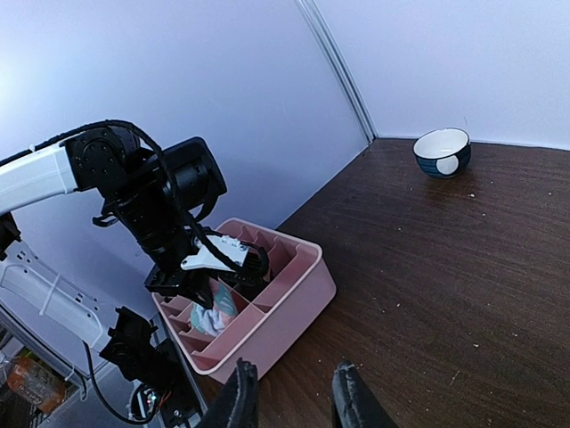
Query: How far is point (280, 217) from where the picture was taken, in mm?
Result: 754 millimeters.
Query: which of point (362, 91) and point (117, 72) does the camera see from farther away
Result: Point (362, 91).
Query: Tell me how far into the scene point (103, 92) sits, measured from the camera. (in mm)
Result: 489 millimeters.
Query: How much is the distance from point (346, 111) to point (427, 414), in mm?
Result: 746 millimeters.
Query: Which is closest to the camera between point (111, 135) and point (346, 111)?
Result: Point (111, 135).
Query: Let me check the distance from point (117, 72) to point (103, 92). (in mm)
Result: 48 millimeters.
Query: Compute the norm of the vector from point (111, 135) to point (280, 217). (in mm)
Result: 530 millimeters.
